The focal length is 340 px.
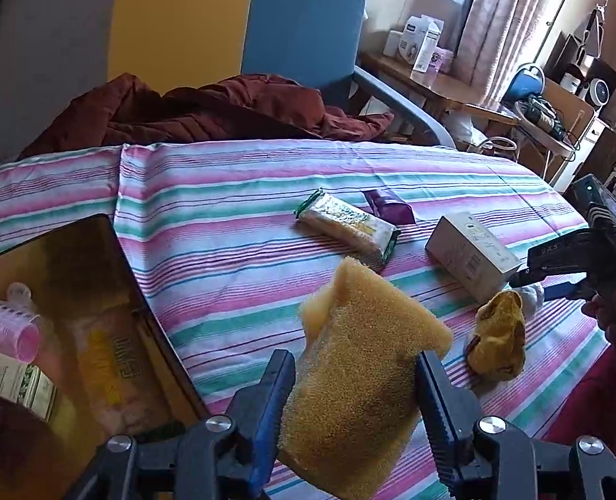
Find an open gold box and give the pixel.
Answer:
(48, 240)

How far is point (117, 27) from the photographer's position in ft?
2.127

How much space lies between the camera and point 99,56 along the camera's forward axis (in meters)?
0.670

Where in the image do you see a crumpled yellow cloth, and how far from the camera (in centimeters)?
(498, 341), 23.8 centimeters

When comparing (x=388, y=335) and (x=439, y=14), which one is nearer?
(x=388, y=335)

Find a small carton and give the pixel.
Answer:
[12,374]

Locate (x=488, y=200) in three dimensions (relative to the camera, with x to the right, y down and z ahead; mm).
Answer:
(309, -90, 532)

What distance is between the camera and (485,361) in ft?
0.814

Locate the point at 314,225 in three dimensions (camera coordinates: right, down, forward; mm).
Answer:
(7, -26, 364)

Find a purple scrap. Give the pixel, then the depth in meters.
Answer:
[389, 207], 0.390 meters

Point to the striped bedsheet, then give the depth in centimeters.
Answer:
[244,190], 39.4 centimeters

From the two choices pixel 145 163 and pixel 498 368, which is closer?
pixel 498 368

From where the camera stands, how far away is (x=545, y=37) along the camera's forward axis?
138.9cm

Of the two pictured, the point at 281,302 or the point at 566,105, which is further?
the point at 566,105

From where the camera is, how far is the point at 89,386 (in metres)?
0.176

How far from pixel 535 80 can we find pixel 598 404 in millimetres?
2136

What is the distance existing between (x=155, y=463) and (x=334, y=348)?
6.8cm

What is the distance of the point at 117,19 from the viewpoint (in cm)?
63.7

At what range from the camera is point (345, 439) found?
0.315 ft

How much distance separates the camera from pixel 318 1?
2.728 ft

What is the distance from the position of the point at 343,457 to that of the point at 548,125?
1943mm

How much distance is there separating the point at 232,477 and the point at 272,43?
1018mm

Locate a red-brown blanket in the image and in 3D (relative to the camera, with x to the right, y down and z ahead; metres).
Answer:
[216,112], at (-0.161, -0.233, 0.540)
